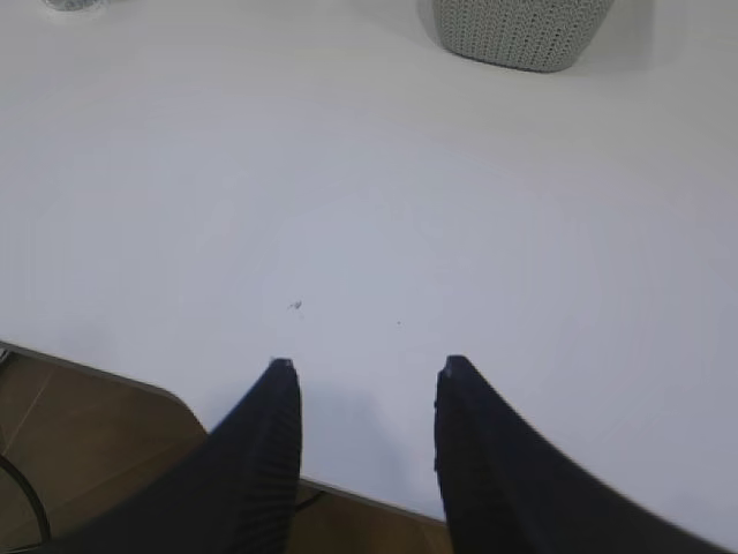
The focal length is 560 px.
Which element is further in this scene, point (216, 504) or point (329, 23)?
point (329, 23)

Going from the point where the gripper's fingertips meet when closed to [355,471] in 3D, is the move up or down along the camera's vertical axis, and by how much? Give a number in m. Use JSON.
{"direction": "down", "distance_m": 0.091}

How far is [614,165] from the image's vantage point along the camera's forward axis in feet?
1.409

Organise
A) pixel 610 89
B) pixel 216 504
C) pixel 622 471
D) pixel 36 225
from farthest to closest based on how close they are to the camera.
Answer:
pixel 610 89 > pixel 36 225 > pixel 622 471 > pixel 216 504

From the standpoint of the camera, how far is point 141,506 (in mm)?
70

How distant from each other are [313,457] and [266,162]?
8.61 inches

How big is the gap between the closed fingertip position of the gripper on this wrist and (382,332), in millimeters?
231

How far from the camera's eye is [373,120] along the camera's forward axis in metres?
0.452

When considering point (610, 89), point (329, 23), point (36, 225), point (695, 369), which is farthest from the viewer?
point (329, 23)

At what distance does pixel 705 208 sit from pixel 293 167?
299mm

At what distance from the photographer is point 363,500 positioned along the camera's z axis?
1.001 feet

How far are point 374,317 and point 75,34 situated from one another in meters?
0.379

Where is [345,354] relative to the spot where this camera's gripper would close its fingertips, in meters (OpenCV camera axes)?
(-0.015, 0.035, 0.221)

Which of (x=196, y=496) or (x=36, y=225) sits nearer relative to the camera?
(x=196, y=496)

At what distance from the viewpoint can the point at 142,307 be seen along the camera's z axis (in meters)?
0.357

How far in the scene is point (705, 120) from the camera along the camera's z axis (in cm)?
45.7

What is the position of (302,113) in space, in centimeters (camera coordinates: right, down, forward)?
(-5.5, -11.3, 45.4)

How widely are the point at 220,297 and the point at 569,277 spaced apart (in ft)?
0.746

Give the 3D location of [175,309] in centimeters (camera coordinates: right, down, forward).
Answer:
(-12.3, 3.4, 35.7)

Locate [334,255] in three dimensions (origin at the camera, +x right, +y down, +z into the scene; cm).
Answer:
(-2.5, 0.0, 38.1)

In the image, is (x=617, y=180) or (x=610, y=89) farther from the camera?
(x=610, y=89)

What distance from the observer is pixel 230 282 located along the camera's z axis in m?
0.368

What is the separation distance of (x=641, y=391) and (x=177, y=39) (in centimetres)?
45.6

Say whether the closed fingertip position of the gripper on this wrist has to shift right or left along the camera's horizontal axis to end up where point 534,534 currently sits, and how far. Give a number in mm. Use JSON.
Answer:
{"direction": "right", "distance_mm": 19}

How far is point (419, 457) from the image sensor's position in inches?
12.24

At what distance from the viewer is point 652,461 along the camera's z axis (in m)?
0.312

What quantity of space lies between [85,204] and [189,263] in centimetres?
9.3
